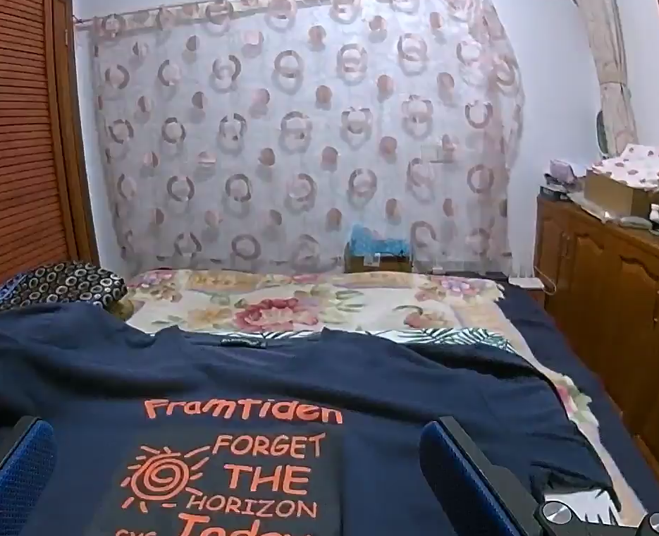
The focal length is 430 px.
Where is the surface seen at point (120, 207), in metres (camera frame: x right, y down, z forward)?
(-1.134, -0.348, 2.206)

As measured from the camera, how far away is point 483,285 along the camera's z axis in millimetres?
1522

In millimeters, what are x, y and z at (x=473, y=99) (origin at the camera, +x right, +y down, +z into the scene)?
(742, -820, 1978)

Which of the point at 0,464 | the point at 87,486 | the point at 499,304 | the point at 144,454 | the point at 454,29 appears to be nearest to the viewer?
the point at 0,464

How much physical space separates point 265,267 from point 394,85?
1.145 metres

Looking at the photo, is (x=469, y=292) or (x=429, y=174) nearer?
(x=469, y=292)

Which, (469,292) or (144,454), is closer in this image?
(144,454)

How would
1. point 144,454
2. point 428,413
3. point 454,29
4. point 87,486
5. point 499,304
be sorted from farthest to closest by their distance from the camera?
point 454,29, point 499,304, point 428,413, point 144,454, point 87,486

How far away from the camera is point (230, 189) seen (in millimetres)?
2172

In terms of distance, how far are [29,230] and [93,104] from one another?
1305 millimetres

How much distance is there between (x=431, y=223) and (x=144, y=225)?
151.8 centimetres

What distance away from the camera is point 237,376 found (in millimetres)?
439

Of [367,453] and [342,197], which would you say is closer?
[367,453]

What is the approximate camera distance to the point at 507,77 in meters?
1.942

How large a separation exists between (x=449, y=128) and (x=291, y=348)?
183.0 centimetres

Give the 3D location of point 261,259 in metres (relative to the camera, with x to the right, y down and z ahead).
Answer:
(-0.351, -0.043, 2.265)

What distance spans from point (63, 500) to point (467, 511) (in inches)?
12.44

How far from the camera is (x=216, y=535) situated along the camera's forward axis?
25.1 cm

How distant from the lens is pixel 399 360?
0.470 meters

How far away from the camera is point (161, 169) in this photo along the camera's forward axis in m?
2.148

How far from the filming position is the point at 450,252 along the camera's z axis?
2.180 meters

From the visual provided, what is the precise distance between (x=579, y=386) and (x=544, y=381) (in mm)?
576

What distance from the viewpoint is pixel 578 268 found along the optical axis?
68.11 inches
